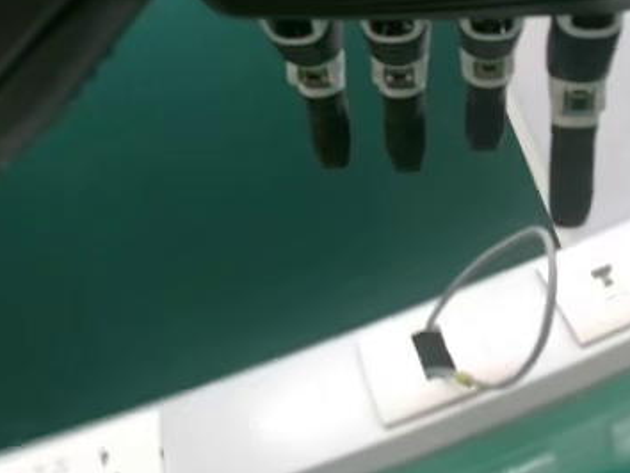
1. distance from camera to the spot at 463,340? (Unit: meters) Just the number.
0.444
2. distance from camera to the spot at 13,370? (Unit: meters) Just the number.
0.595
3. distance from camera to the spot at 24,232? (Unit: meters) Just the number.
0.596
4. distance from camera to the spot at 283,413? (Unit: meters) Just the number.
0.456
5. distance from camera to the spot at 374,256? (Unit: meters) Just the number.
0.559
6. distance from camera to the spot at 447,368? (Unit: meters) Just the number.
0.430
